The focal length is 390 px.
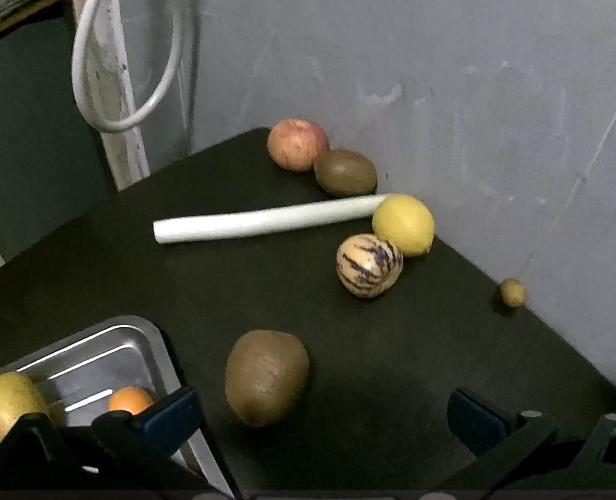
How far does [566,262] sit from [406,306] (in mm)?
150

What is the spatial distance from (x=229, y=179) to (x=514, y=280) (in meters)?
0.314

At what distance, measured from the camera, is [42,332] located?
27.7 centimetres

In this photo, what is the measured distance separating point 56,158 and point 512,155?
1.039 meters

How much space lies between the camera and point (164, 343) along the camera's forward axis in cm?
26.7

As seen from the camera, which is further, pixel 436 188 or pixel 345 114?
pixel 345 114

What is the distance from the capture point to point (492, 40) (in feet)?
0.796

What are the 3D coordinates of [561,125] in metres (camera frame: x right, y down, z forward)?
(0.187, -0.100, 0.236)

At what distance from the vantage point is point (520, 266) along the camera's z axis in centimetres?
32.5

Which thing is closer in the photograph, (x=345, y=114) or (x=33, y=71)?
(x=345, y=114)

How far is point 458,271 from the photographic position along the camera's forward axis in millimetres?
355

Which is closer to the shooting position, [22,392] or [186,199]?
[22,392]

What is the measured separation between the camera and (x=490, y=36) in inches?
9.54

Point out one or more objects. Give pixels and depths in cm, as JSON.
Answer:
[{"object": "round yellow lemon", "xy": [403, 225], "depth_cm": 32.6}, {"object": "fuzzy brown kiwi", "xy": [266, 377], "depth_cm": 22.9}, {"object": "shiny metal tray", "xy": [149, 340], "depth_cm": 26.7}, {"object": "dark worktop", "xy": [373, 353], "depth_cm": 29.0}]

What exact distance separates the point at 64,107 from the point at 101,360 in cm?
84.5

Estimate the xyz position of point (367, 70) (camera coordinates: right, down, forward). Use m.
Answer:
(0.055, -0.177, 0.347)

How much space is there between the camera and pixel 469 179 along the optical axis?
0.327 metres

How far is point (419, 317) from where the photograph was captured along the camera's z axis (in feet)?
1.036
